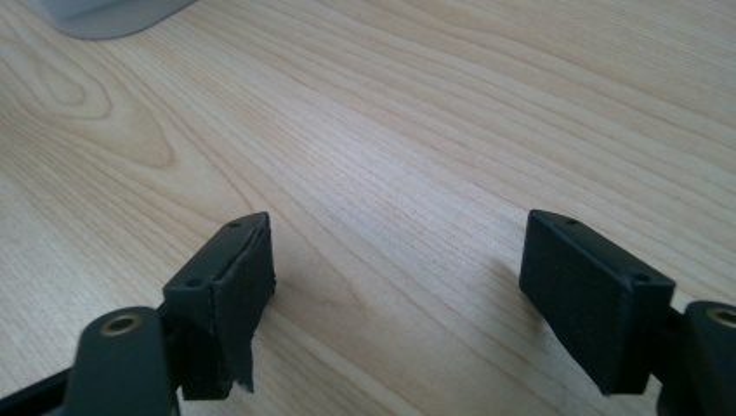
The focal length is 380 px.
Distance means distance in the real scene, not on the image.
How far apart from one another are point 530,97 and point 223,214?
0.12 m

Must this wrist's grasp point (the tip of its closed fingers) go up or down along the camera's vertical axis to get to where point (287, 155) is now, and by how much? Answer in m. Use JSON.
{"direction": "up", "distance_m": 0.024}

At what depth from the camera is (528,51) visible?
15.5 centimetres

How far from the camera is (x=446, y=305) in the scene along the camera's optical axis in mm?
103

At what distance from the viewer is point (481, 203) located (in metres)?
0.12

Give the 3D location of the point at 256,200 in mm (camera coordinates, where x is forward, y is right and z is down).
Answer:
(120, -35, -2)

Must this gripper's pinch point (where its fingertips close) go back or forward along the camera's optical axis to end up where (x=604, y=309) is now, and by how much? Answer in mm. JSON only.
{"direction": "back", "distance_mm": 48}

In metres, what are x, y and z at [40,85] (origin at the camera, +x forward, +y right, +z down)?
(0.146, -0.127, -0.048)

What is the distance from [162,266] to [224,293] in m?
0.06

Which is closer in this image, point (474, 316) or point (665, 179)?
point (474, 316)

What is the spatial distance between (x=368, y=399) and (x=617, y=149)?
4.53 inches

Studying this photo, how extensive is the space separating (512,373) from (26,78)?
0.20 meters

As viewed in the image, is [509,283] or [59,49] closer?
[509,283]

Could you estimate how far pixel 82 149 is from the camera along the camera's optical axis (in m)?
0.13

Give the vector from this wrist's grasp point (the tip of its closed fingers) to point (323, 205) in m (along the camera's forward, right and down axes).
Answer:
(0.006, -0.023, -0.007)

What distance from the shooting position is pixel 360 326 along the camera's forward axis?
100 millimetres

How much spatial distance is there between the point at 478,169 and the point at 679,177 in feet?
0.22

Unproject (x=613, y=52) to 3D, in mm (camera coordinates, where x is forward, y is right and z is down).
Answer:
(154, 102, -64)

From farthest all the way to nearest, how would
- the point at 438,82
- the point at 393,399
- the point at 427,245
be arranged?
the point at 438,82 > the point at 427,245 > the point at 393,399

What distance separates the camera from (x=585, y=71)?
0.487 feet

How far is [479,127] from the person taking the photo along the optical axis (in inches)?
5.28

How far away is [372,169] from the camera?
12.6cm

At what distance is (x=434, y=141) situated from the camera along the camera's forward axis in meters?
0.13

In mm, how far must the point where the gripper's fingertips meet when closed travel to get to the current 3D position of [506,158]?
47

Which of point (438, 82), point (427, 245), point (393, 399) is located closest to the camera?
point (393, 399)

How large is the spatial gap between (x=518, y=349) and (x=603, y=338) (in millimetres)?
34
